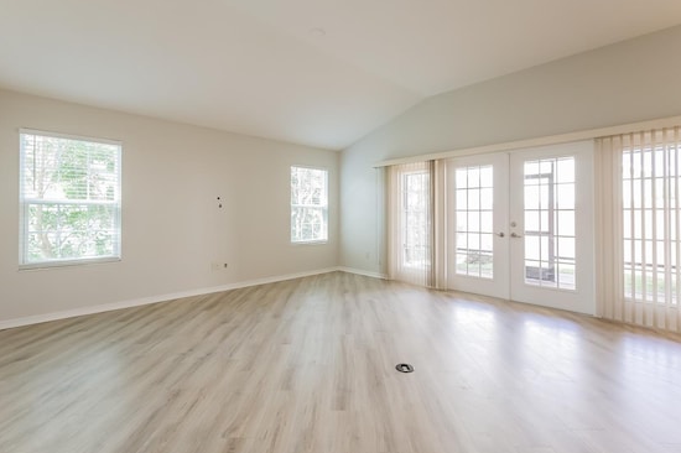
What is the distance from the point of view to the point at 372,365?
8.10ft

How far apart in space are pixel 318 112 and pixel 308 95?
1.64 ft

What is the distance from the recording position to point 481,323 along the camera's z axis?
341 centimetres

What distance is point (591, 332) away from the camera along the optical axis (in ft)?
10.4

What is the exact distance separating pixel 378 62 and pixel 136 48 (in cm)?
261

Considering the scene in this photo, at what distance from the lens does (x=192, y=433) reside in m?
1.68

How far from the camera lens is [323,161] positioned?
626 cm

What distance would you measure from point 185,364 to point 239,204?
3.02m

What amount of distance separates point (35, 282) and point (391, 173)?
16.5 ft

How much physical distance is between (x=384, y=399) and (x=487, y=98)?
4169 millimetres

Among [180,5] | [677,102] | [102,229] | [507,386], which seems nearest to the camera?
[507,386]

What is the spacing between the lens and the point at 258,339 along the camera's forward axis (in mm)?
2962

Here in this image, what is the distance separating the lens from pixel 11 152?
3.22 meters

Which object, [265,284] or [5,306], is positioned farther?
[265,284]

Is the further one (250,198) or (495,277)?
(250,198)

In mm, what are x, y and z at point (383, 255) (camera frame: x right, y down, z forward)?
(781, 534, 5808)

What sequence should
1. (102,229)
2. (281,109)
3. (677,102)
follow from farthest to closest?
(281,109), (102,229), (677,102)

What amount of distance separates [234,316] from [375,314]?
165 cm

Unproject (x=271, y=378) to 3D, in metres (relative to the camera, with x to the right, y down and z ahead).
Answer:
(-0.50, 1.09, 2.27)

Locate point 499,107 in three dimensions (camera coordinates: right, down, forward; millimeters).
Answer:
(2182, -1647, 4307)

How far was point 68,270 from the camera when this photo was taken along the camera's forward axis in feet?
11.7

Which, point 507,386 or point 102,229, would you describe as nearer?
point 507,386

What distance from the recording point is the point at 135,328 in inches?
126
